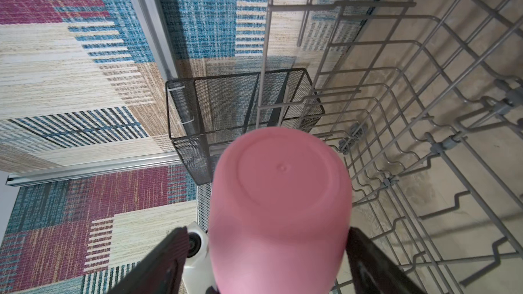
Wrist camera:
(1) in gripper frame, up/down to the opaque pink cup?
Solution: 2.9 cm up
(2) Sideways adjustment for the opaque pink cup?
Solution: 0.7 cm right
